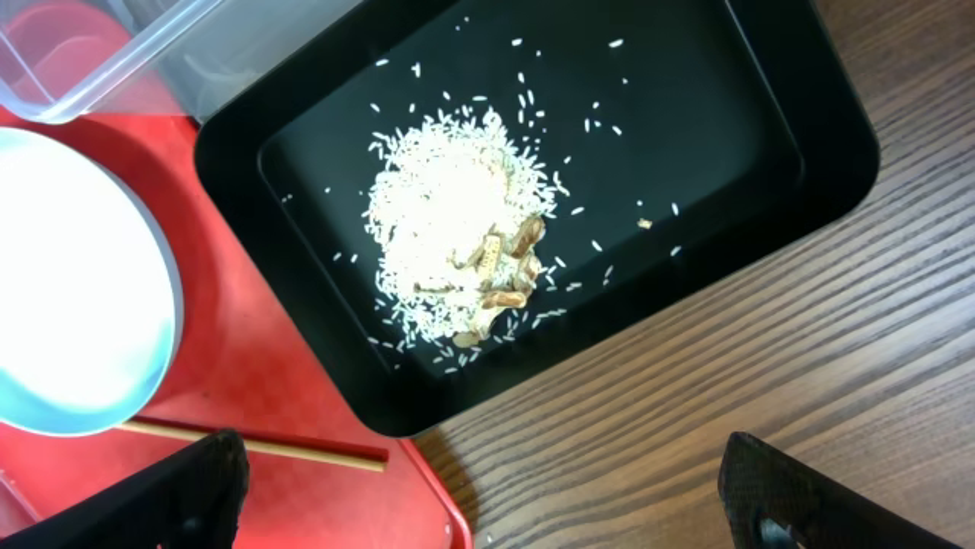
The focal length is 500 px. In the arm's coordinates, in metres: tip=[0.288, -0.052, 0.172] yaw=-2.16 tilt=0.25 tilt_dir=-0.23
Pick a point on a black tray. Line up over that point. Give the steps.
Black tray: pixel (747, 144)
Going straight down, the gripper lands at: (513, 275)
Offset right in the image ~ 0.114 m
Offset up in the image ~ 0.068 m
Image right, in the arm's axes = (cos(yaw), sin(yaw)) = (cos(-2.16), sin(-2.16)) = (-0.556, -0.831)
Image up, in the arm's axes = (-sin(yaw), cos(yaw)) = (0.831, -0.556)
Move = offset right * image right + offset up * image up = 0.114 * (-0.556, -0.831) + 0.068 * (0.831, -0.556) = (-0.007, -0.133) m
Goal = tip + move = (0.288, -0.052) + (-0.007, -0.133) = (0.281, -0.185) m
Distance to move = sqrt((-0.007)**2 + (-0.133)**2) = 0.133 m
Lined up to begin with (within 0.02 m)? 0.133 >= 0.02, so no
